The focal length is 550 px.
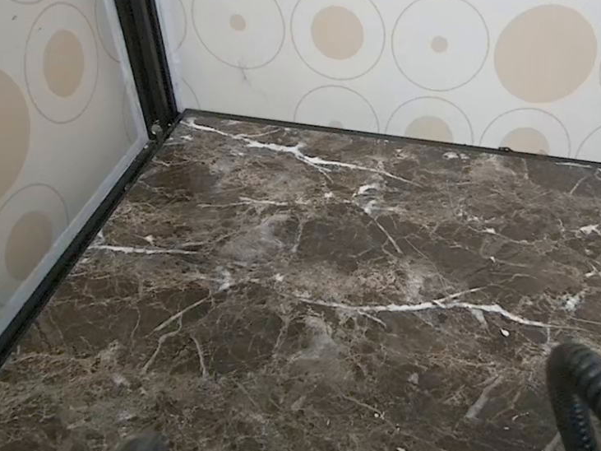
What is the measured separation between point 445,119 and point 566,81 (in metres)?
0.14

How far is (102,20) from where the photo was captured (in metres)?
0.59

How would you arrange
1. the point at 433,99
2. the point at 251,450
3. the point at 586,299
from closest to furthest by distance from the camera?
the point at 251,450 → the point at 586,299 → the point at 433,99

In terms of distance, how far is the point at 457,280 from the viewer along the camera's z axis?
1.518 feet

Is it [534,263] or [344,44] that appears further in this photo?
[344,44]

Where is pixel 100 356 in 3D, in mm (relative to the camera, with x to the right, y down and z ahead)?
(-139, 85, 442)

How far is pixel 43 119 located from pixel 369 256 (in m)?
0.32

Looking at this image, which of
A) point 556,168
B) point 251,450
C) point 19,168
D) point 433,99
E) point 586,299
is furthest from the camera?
point 433,99

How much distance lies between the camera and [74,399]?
0.42 meters

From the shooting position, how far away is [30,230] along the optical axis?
54.5 centimetres

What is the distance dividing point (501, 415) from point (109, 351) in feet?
0.93

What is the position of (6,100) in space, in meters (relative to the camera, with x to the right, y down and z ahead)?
(-0.234, -0.099, 0.486)

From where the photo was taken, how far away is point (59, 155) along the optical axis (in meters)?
0.56

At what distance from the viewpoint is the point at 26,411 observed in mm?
417

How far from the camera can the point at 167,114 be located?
67.9 centimetres

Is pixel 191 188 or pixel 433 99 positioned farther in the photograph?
pixel 433 99

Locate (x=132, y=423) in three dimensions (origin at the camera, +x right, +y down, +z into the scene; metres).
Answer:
(-0.106, 0.119, 0.406)

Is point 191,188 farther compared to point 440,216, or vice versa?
point 191,188

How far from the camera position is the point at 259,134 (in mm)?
617

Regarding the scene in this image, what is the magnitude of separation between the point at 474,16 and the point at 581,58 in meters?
0.12

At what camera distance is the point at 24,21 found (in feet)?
1.60

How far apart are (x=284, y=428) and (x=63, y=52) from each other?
378 millimetres

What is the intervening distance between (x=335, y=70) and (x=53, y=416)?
0.39m
